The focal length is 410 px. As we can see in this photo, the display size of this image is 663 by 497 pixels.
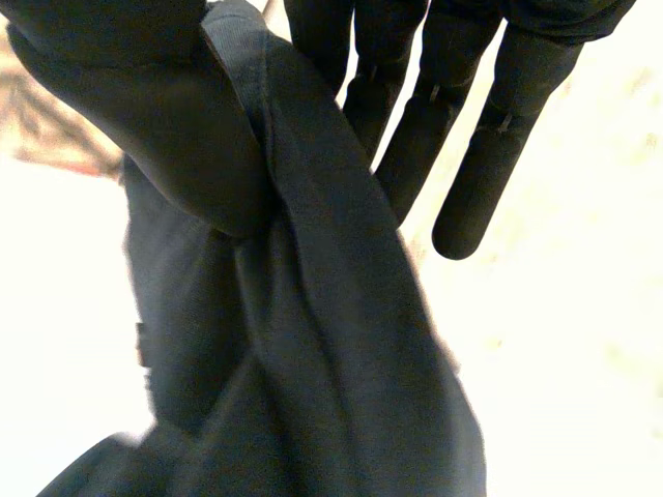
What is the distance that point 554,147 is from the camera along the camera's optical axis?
573 millimetres

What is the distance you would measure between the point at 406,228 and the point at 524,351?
261 mm

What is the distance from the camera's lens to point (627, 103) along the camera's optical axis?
1.731 ft

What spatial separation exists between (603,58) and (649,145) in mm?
134

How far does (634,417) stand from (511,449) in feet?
0.52

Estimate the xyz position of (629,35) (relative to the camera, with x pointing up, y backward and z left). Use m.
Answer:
(0.275, -0.530, -0.395)

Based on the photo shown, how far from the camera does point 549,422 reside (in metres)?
0.56

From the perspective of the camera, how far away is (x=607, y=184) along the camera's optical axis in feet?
1.76

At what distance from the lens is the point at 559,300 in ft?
1.84

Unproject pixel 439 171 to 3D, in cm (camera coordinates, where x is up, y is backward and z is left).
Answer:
(12.1, -66.7, -18.3)

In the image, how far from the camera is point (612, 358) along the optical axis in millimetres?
523

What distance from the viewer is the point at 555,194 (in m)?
0.57

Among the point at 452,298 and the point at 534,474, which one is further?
the point at 452,298

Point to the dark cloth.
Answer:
(322, 353)

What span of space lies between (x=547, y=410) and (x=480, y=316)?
6.04 inches

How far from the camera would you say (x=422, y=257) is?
0.68 meters
